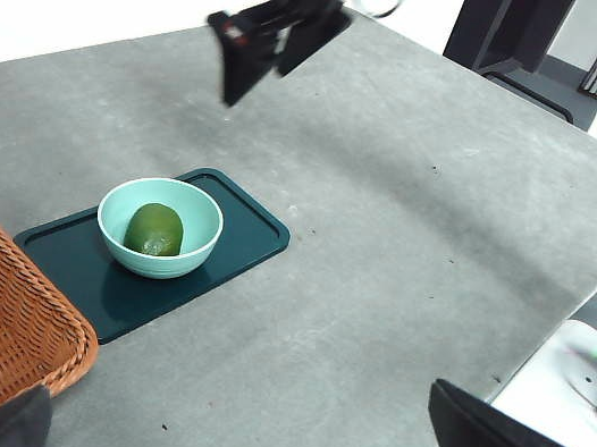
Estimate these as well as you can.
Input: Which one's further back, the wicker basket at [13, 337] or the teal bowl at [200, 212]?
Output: the teal bowl
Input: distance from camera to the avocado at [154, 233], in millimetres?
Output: around 504 millimetres
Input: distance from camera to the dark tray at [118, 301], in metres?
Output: around 0.493 metres
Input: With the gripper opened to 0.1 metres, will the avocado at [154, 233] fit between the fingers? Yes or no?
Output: yes
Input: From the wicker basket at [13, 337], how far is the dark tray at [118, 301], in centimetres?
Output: around 9.7 centimetres
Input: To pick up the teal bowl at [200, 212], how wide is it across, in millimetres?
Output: around 119 millimetres
